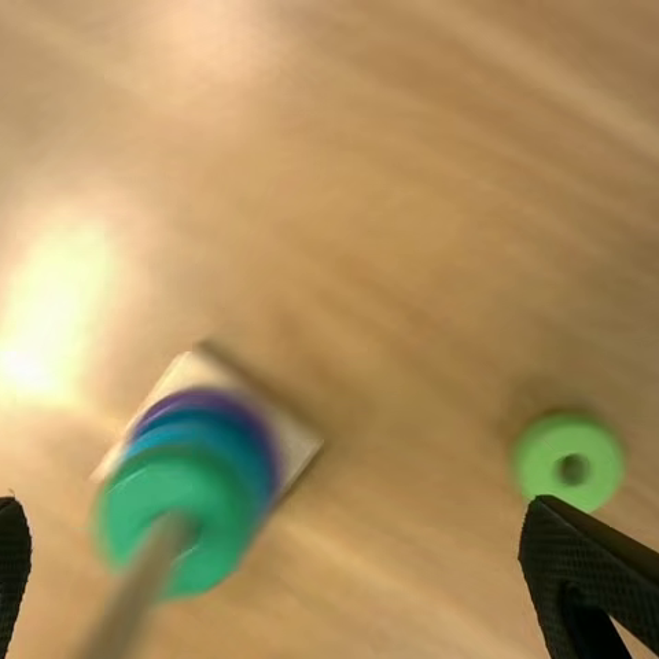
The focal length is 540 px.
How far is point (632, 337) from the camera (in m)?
0.28
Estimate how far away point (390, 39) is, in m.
0.27
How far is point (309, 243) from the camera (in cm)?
27.8
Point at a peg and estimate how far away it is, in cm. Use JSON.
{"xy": [151, 560], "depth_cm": 16.6}
